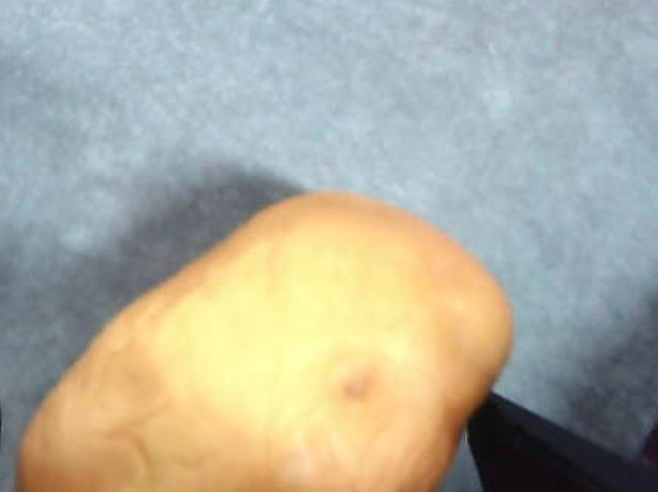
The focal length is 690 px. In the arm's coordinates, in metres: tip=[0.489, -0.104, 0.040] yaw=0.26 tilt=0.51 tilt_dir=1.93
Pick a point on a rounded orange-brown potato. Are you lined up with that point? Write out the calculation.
Rounded orange-brown potato: at (263, 411)
Going straight down, the gripper lands at: (236, 414)
Gap right in the picture ≈ 0.007 m
Gap up in the picture ≈ 0.001 m
Picture right, in the arm's axes = (cos(yaw), sin(yaw)) = (cos(0.26), sin(0.26)) = (0.966, 0.257)
Picture up, in the arm's axes = (-sin(yaw), cos(yaw)) = (-0.257, 0.966)
Move = gap right × picture right + gap up × picture up = 0.007 × (0.966, 0.257) + 0.001 × (-0.257, 0.966) = (0.007, 0.003) m
Goal = tip + move = (0.489, -0.104) + (0.007, 0.003) = (0.496, -0.101) m
Distance to move = √(0.007² + 0.003²) = 0.008 m
Lined up (within 0.02 m)? 0.008 < 0.02, so yes
